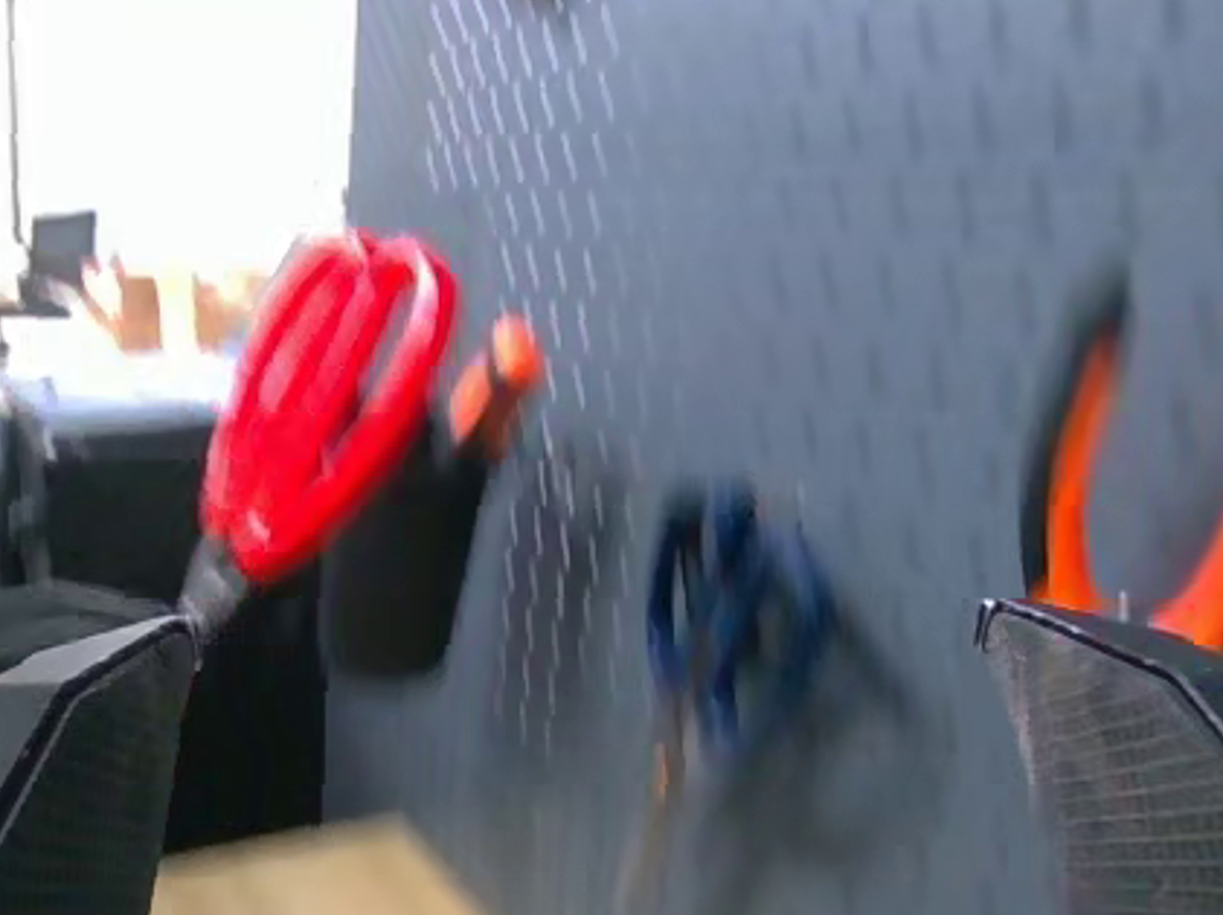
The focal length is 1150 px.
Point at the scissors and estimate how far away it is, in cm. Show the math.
Location: (306, 437)
Edge pixels: (264, 581), (385, 239)
Size in pixels = sqrt((385 - 264)**2 + (581 - 239)**2) = 363 px
Real size ~ 8.9 cm
Depth = focal length * real size / size in pixels = 1150 * 8.9 / 363 = 28.2 cm
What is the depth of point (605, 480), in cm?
45.6
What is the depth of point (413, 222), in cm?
59.9
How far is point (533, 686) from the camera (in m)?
0.525
